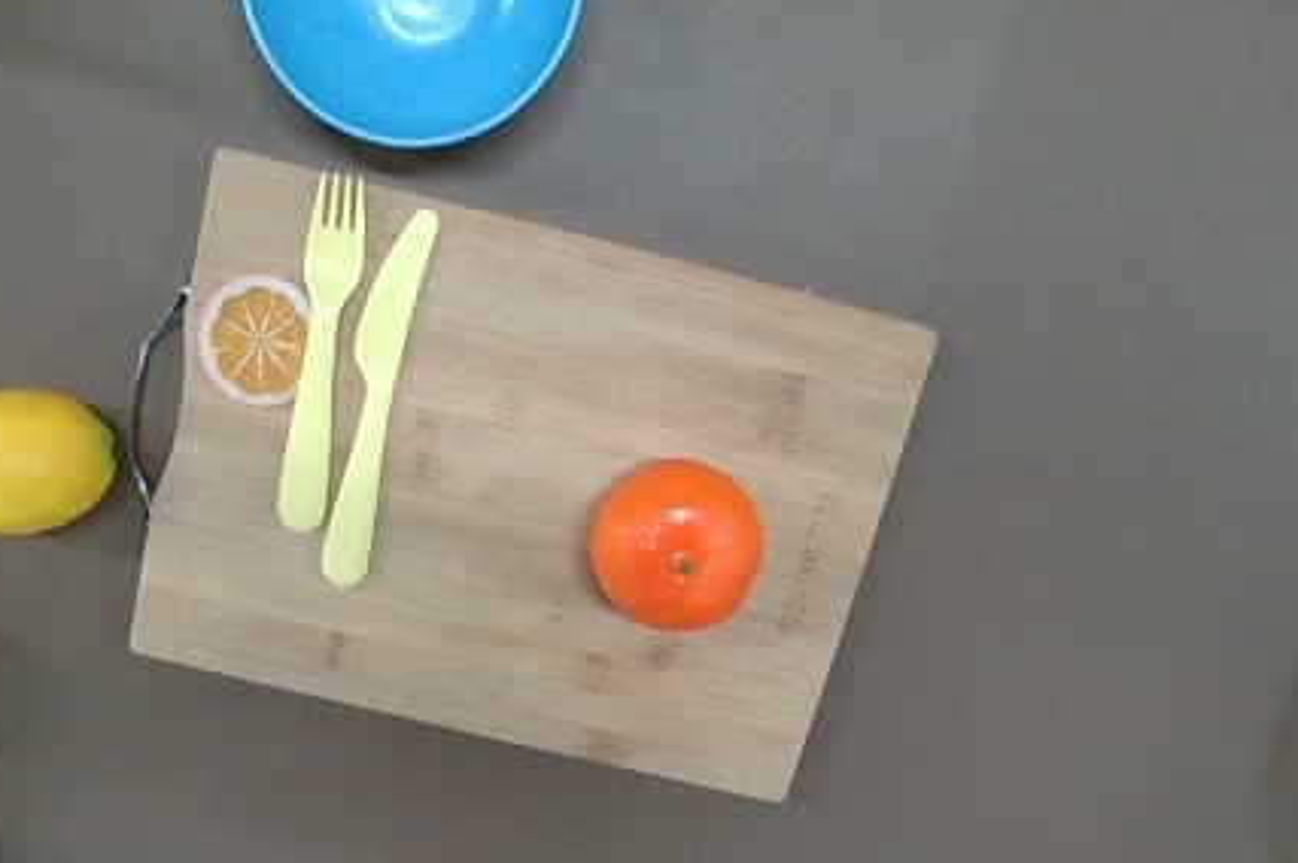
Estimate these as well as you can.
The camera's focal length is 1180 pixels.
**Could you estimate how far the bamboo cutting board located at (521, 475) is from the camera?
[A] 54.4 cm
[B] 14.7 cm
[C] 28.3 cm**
A

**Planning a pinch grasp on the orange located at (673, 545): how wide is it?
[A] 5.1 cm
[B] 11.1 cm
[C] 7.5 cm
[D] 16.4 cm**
C

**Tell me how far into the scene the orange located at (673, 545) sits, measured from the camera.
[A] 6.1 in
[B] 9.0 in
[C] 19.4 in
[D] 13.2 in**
C

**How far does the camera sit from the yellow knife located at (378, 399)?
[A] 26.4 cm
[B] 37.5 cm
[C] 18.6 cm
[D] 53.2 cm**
D

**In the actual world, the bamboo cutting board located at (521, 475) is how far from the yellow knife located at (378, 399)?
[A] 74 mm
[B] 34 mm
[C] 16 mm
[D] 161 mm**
A

